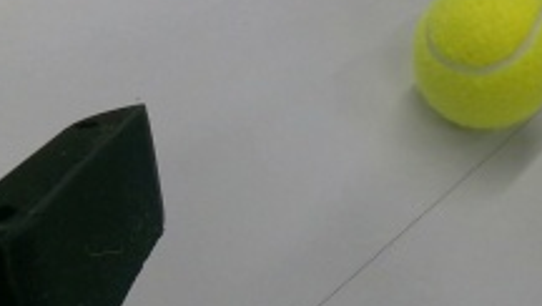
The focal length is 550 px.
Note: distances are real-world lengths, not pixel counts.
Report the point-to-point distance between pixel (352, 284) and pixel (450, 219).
0.052 meters
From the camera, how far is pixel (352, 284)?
0.206 meters
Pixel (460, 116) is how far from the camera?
0.224 meters
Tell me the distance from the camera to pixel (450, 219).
0.221 meters
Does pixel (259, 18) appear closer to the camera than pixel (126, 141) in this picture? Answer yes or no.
no
